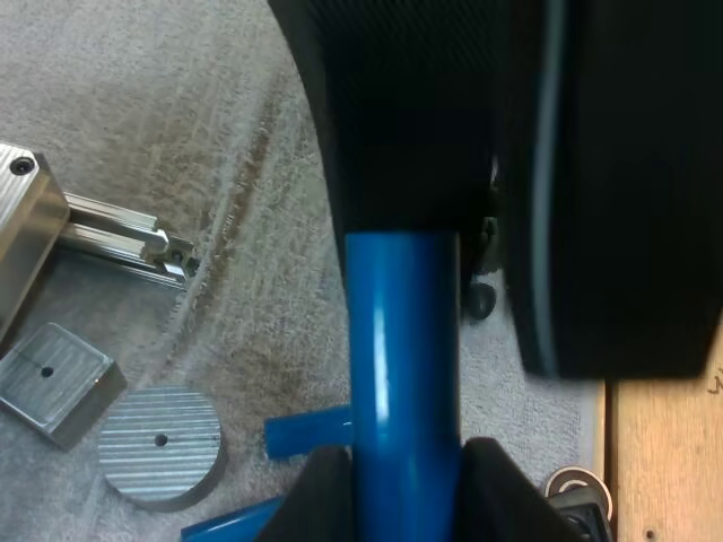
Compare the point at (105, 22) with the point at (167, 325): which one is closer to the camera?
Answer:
the point at (167, 325)
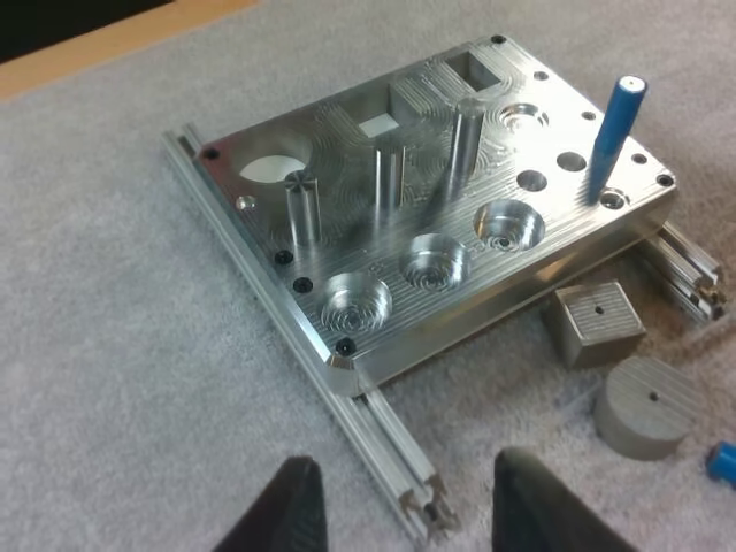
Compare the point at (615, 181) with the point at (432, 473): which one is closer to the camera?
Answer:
the point at (432, 473)
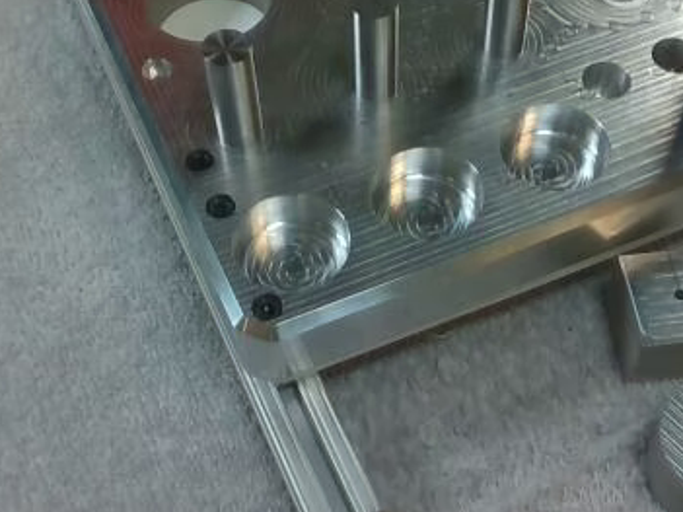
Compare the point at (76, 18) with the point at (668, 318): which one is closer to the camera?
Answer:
the point at (668, 318)
